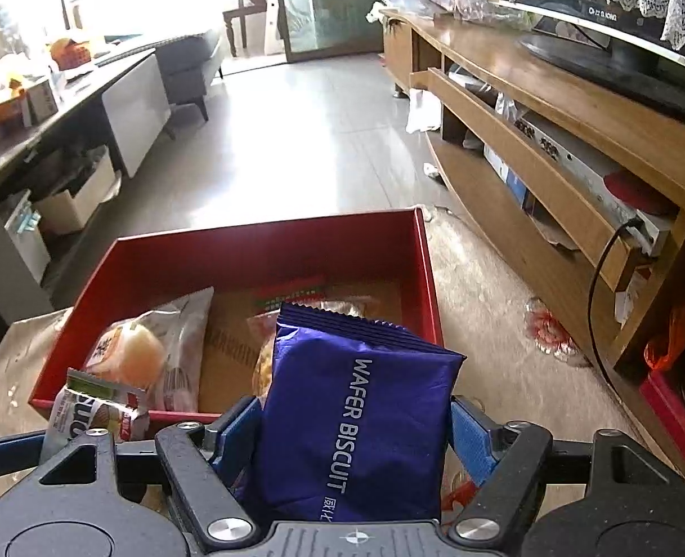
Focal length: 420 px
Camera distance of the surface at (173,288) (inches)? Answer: 14.4
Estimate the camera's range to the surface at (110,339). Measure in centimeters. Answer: 26.9
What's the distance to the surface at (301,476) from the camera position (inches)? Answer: 4.6
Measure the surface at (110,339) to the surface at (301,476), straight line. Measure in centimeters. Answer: 21.8
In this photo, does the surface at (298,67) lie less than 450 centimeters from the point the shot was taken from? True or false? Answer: True.
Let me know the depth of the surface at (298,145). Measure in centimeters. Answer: 128.6
